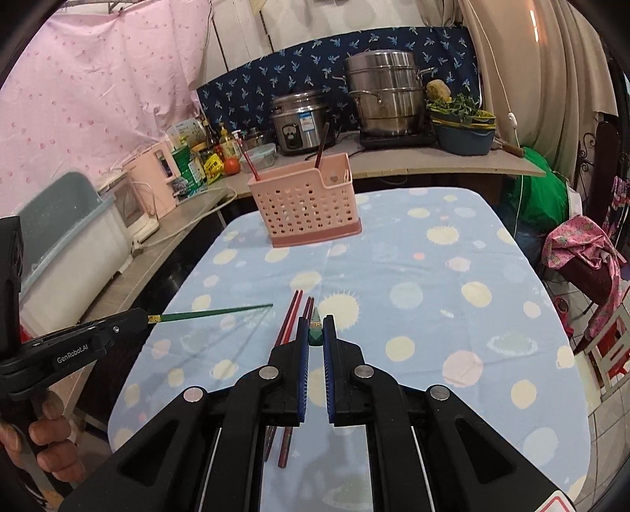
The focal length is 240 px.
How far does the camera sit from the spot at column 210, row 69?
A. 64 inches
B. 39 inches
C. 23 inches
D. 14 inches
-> B.
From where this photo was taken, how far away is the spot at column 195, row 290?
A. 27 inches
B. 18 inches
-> B.
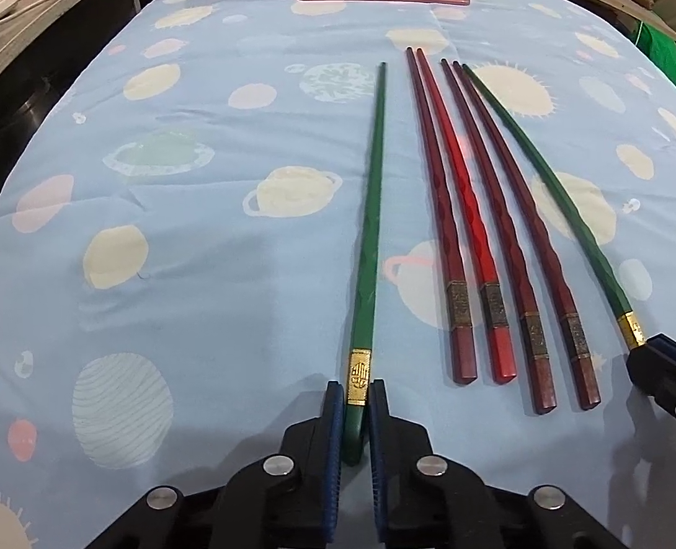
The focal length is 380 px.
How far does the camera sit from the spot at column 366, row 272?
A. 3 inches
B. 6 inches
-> B.
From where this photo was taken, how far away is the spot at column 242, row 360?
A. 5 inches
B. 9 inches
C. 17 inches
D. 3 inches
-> A.
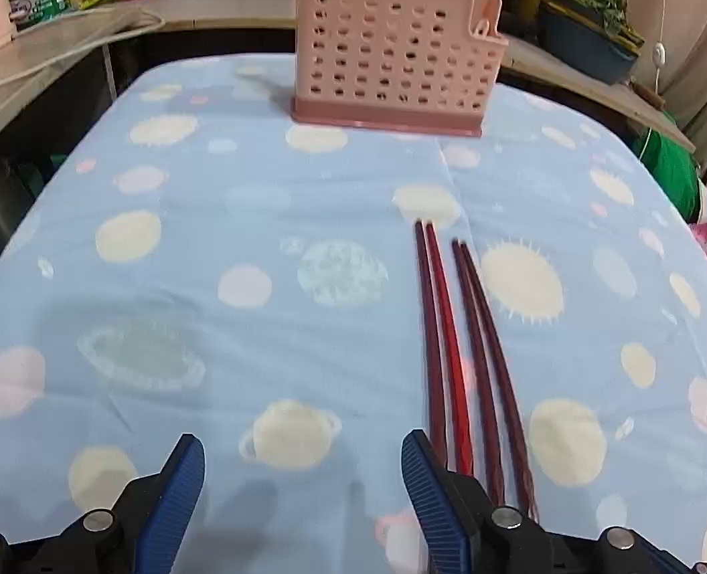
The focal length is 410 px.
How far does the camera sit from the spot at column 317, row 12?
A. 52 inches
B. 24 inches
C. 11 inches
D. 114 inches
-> C.
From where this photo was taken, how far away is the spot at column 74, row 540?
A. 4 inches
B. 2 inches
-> B.
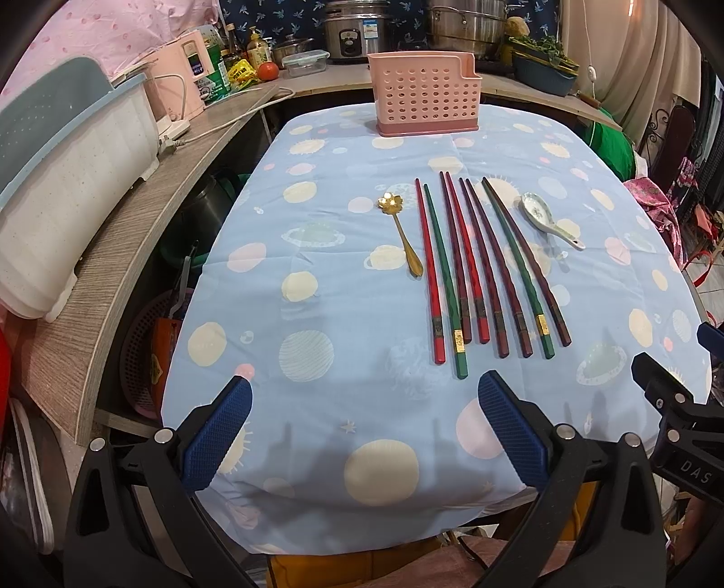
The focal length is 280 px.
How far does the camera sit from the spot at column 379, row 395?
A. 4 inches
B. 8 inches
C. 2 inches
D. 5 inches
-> B.
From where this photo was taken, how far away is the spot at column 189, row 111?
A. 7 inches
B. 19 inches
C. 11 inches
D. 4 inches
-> B.
